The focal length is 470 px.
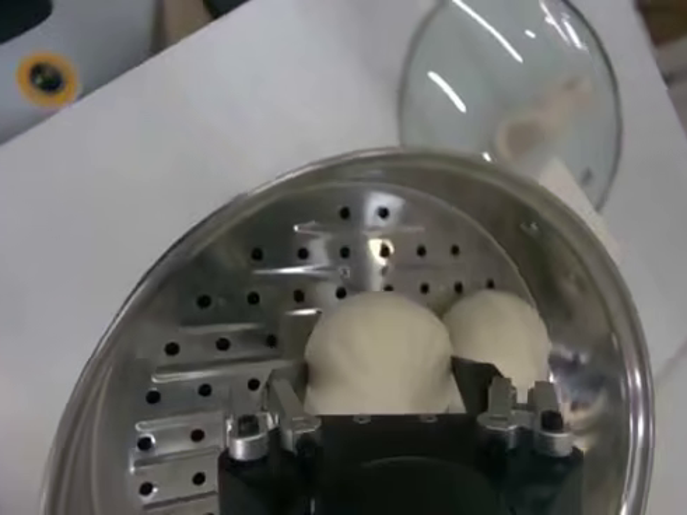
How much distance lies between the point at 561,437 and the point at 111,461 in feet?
0.65

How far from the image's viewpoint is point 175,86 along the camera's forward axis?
0.38m

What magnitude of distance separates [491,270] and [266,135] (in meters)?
0.23

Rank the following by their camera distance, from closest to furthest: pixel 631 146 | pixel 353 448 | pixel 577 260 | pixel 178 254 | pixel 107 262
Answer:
pixel 353 448, pixel 178 254, pixel 577 260, pixel 107 262, pixel 631 146

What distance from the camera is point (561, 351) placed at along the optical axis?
0.30 m

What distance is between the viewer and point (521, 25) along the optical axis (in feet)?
1.60

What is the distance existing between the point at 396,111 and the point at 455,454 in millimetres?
361

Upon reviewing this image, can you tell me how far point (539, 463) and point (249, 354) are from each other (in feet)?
0.50

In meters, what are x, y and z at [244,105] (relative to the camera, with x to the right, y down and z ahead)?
(-0.084, -0.129, 0.399)

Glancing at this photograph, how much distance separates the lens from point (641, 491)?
0.846 ft

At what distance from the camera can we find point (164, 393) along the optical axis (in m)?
0.23

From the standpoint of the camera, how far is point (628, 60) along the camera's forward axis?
1.737 feet

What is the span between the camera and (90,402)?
20.1cm

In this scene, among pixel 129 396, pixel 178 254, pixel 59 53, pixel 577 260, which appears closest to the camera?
pixel 178 254

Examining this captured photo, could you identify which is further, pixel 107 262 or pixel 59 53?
pixel 59 53

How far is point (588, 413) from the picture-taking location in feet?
0.94

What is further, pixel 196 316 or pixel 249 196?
pixel 196 316

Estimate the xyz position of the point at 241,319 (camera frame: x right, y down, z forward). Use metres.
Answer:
(-0.053, 0.032, 0.244)

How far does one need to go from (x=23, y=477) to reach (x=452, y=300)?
1.110 feet

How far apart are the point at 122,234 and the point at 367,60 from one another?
10.42 inches

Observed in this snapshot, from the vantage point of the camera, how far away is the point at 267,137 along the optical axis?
40.6 cm

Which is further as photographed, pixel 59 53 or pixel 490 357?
pixel 59 53

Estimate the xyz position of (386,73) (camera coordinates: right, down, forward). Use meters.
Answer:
(0.042, -0.175, 0.442)
